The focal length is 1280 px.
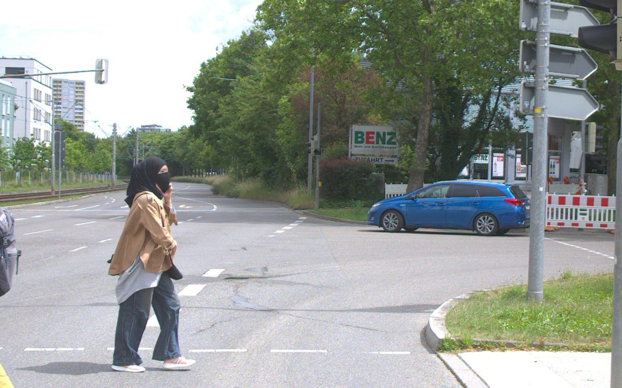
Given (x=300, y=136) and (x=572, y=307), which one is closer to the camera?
(x=572, y=307)

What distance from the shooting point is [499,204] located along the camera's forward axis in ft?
111

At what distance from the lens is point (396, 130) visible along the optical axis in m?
55.2

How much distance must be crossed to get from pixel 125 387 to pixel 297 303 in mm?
5898

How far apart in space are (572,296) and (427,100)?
1492 inches

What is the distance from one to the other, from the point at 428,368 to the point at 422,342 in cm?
161

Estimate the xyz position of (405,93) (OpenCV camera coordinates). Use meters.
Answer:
(3.63, -3.85, 49.13)

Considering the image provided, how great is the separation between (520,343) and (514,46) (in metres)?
33.2

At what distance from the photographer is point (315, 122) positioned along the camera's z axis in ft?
193

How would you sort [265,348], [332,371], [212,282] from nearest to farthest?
1. [332,371]
2. [265,348]
3. [212,282]

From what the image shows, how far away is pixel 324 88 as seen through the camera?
190 feet

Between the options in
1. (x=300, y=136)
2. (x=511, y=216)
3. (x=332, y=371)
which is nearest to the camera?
(x=332, y=371)

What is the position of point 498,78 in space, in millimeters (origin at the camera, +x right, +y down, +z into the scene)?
(6388, -3899, 43654)

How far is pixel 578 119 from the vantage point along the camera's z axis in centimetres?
1457

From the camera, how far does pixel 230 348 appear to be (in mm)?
11351

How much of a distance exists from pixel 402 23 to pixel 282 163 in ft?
98.6

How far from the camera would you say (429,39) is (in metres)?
47.8

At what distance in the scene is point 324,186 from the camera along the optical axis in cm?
5543

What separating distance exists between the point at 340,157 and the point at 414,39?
36.0 feet

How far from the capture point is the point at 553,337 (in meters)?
11.4

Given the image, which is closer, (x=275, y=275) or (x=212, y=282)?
(x=212, y=282)

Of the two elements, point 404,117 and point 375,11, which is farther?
point 404,117

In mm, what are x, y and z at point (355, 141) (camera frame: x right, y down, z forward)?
(2065, -2450, 59579)
